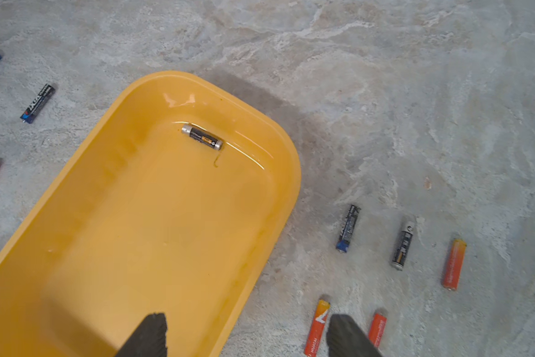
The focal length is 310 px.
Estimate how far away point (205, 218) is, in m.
0.295
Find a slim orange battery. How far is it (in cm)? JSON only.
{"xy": [458, 246], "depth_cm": 28.4}
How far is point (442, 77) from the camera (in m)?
0.346
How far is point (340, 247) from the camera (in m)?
0.283
